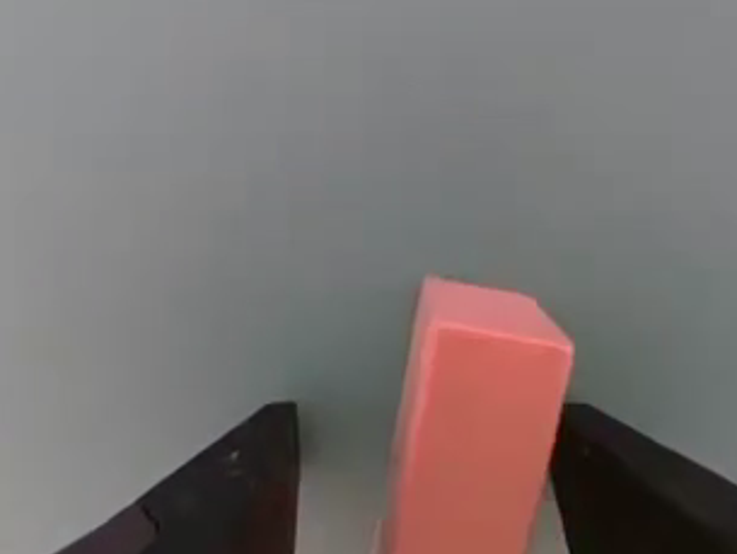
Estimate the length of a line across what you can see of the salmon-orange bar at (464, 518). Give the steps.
True span ≈ 1.5 cm
Edges: (392, 505), (532, 531)
Apparent span = √((532 − 392)² + (531 − 505)²) = 142 px
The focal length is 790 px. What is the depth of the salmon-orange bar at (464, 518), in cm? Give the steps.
Distance from the camera = focal length × true span / apparent span = 790 × 1.5 / 142 = 8.3 cm
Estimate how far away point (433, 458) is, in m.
0.081
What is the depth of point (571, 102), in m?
0.087
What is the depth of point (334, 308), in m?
0.093
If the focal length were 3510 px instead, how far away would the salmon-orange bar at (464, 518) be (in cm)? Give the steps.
Distance from the camera = focal length × true span / apparent span = 3510 × 1.5 / 142 = 37.1 cm
